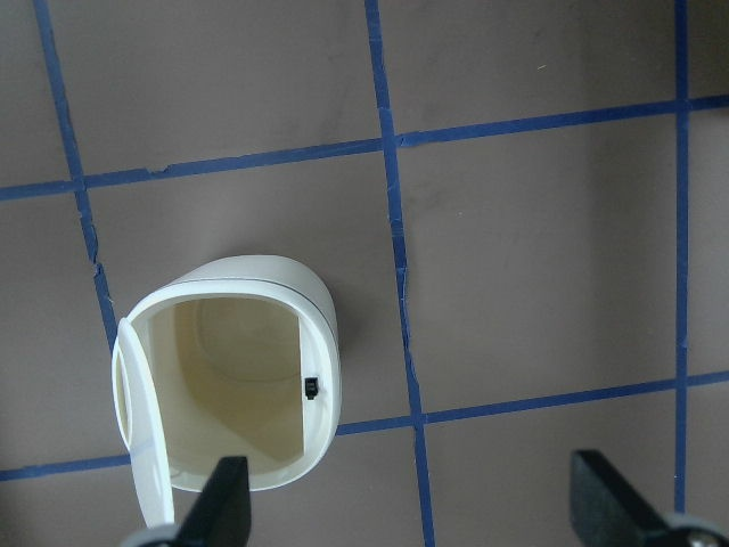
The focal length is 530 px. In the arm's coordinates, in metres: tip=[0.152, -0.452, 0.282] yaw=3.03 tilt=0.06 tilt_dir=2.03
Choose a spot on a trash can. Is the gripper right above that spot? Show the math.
Trash can: at (275, 276)
Going straight down, the gripper lands at: (370, 294)
Offset right in the picture ≈ -0.063 m
Offset up in the picture ≈ 0.034 m
Picture right, in the arm's axes = (cos(yaw), sin(yaw)) = (cos(3.03), sin(3.03)) = (-0.994, 0.111)
Picture up, in the arm's axes = (-sin(yaw), cos(yaw)) = (-0.111, -0.994)
Move = offset right × picture right + offset up × picture up = -0.063 × (-0.994, 0.111) + 0.034 × (-0.111, -0.994) = (0.059, -0.041) m
Goal = tip + move = (0.152, -0.452) + (0.059, -0.041) = (0.211, -0.493) m
Distance to move = √(0.059² + (-0.041)²) = 0.072 m
Lined up (within 0.02 m)? 0.072 ≥ 0.02, so no
